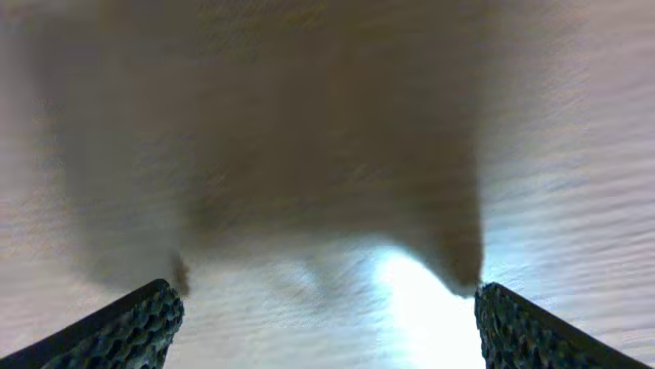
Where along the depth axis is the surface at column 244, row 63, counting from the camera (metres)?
0.078m
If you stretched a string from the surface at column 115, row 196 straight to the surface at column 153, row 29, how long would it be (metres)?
0.046m
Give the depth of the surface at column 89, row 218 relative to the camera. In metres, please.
0.093m
